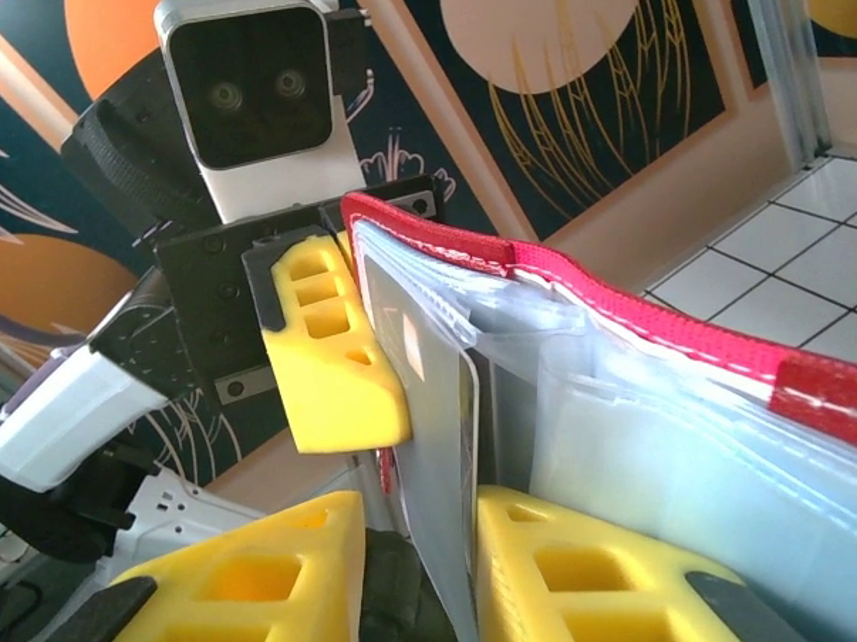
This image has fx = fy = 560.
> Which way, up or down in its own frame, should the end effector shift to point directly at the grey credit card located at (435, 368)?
Up
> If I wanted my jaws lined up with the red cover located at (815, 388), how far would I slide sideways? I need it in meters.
Right by 0.037 meters
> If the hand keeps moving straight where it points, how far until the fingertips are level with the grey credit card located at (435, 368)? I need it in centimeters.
Roughly 1.4 centimeters
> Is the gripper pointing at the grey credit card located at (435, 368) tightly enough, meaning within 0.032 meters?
Yep
